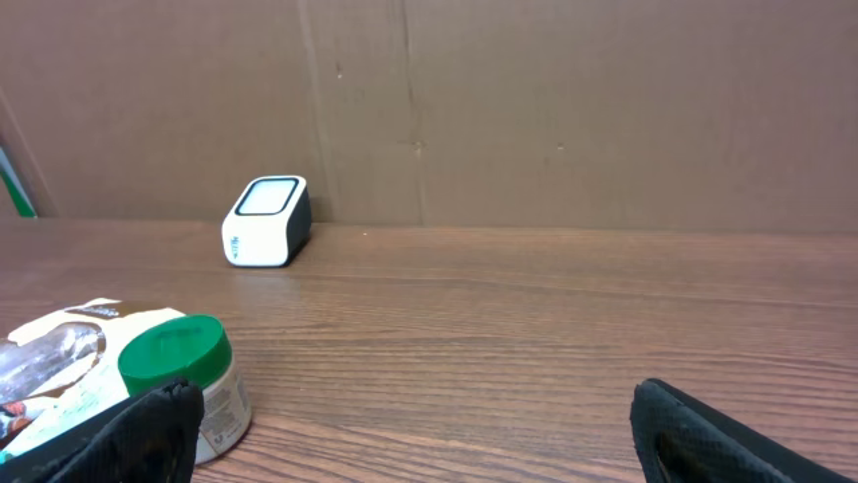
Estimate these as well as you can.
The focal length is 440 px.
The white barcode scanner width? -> 12 centimeters.
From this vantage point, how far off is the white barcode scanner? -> 55 centimeters.
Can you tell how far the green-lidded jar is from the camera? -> 29 centimeters.
